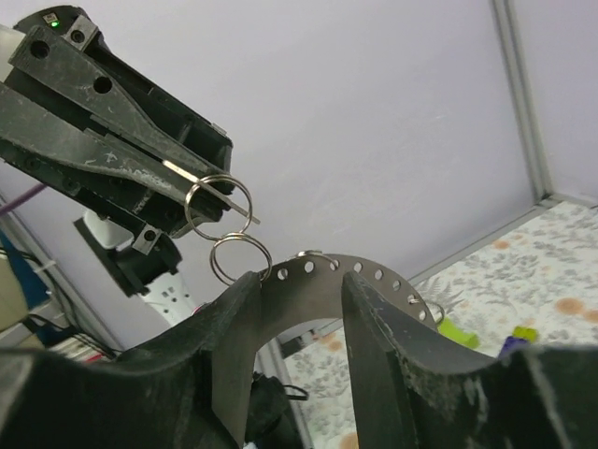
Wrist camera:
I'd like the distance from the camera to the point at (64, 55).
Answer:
17.4 centimeters or so.
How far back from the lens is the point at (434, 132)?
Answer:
It's roughly 87.1 centimeters from the lens.
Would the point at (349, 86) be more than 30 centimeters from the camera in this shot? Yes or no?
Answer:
Yes.
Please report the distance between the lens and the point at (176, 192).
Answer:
The camera is 14.3 centimeters from the point at (176, 192).
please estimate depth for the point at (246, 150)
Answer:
Roughly 78.9 centimeters.
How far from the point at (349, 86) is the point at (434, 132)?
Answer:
About 21.7 centimeters.
